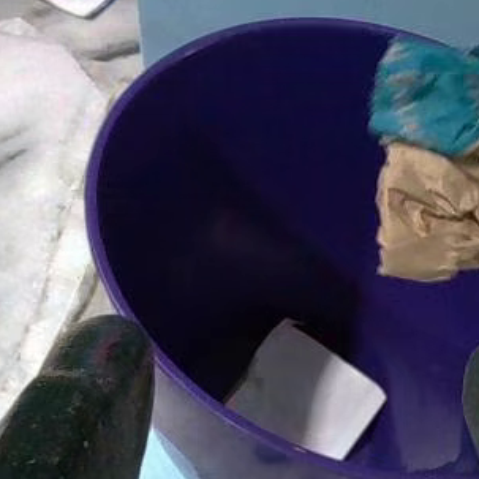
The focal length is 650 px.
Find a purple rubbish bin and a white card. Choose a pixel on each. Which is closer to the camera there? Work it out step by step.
Purple rubbish bin: pixel (231, 190), depth ≈ 44.5 cm
White card: pixel (301, 392), depth ≈ 56.9 cm
Compare the depths: 44.5 < 56.9
Answer: purple rubbish bin
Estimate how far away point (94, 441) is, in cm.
6.8
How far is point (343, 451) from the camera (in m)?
0.55
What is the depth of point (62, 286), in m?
0.93
